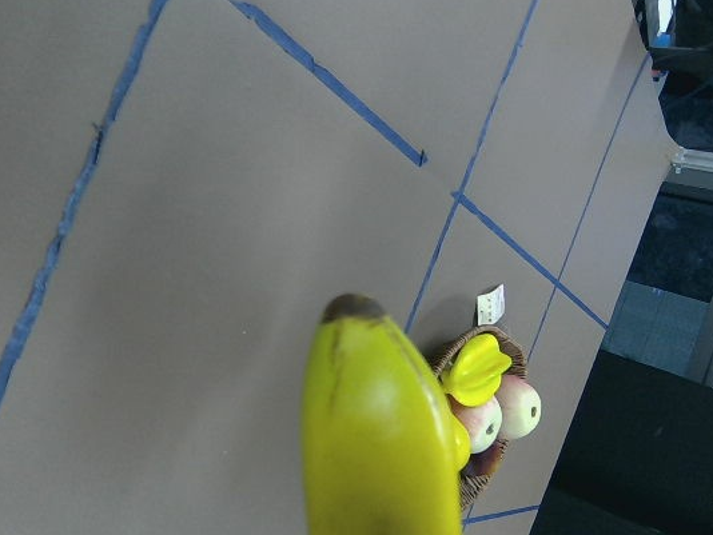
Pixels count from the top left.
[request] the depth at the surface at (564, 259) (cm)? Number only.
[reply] 99.0
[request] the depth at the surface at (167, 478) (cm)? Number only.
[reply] 44.0
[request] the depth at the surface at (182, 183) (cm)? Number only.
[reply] 38.2
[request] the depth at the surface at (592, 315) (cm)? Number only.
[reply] 121.1
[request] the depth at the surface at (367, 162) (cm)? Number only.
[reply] 52.5
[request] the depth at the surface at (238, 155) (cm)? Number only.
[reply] 41.2
